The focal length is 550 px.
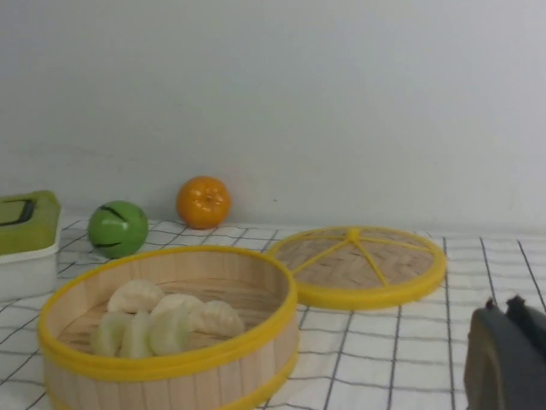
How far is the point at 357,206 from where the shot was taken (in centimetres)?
77.1

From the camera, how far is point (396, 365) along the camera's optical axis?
17.84 inches

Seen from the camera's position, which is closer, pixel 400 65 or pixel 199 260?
pixel 199 260

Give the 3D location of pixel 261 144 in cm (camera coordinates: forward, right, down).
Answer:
(76.6, -1.6, -8.5)

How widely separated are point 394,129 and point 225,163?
0.241m

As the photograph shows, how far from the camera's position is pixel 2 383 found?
0.435 meters

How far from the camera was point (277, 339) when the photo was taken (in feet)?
1.358

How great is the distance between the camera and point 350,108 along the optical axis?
72.1 centimetres

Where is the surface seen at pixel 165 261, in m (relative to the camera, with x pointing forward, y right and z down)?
(0.537, -0.105, 0.055)

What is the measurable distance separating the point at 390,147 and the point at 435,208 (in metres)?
0.108

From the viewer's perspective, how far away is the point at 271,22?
0.702 metres

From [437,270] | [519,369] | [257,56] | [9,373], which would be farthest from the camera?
[257,56]

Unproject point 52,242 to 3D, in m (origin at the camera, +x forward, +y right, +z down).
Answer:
(0.576, -0.231, 0.039)

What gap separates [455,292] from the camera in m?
0.562

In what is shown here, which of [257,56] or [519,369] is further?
[257,56]

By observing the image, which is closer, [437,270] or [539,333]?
[539,333]

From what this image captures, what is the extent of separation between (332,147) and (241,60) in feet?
0.550

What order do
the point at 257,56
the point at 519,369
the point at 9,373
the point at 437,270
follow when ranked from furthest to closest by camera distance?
the point at 257,56, the point at 437,270, the point at 9,373, the point at 519,369

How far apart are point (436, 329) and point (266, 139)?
36.9 centimetres

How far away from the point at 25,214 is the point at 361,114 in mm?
426

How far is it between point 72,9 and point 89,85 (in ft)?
0.330

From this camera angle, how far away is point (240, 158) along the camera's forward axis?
77.9 centimetres

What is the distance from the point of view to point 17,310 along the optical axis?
549 millimetres
